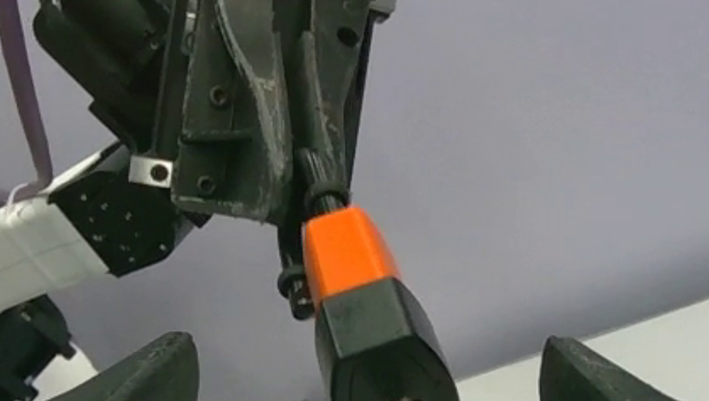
Query: Can you tell if the spot at pixel [533, 386] is more than 200 cm away from the camera?
Result: No
Query: Taking depth into account, what's the distance between the spot at pixel [410, 175] and the padlock at [373, 339]?
Result: 65.9 cm
Query: Guess how far the padlock at [373, 339] is from the lens.
Result: 12.9 cm
Query: What's the distance from my viewpoint to the spot at pixel [274, 340]?
Result: 85.5 cm
Query: Give me the range from the camera to the spot at pixel [410, 175].
Result: 78.4 cm
Query: What depth would a depth sensor at the camera report for the spot at pixel [506, 368]?
Result: 85.6 cm
Query: How far back from the lens is the spot at pixel [496, 114]?
Result: 76.6 cm
Query: For this image, determine the depth of the spot at pixel [447, 212].
Result: 80.8 cm
